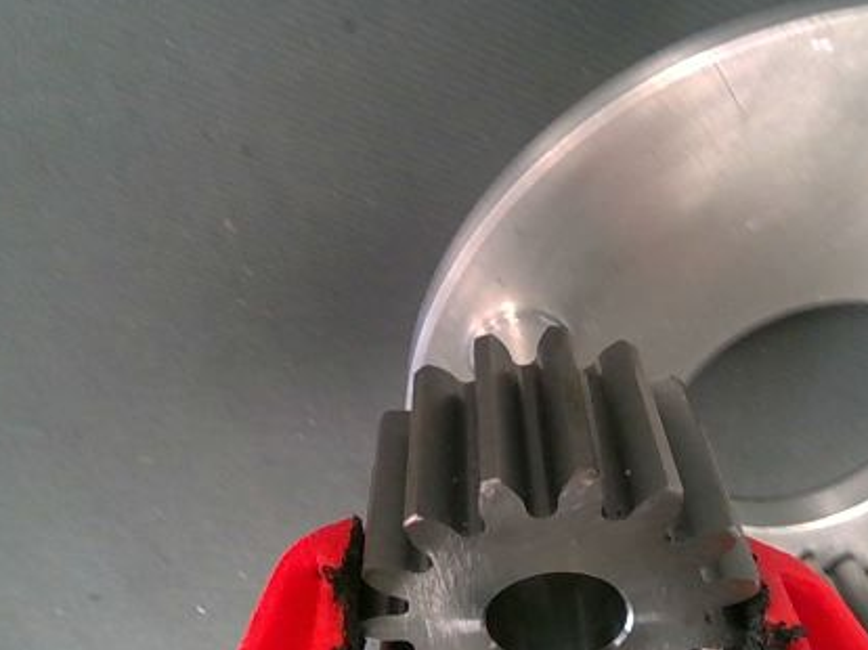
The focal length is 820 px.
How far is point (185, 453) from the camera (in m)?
0.145
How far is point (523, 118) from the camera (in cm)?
11.3
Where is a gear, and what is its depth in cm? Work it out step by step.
Pixel: (556, 556)
Endpoints: (368, 529), (730, 515)
Apparent size = sqrt((730 - 368)^2 + (529 - 515)^2) = 362 px
Physical size ≈ 3.6 cm
Depth = focal length * physical size / apparent size = 820 * 3.6 / 362 = 8.2 cm
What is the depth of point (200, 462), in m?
0.146
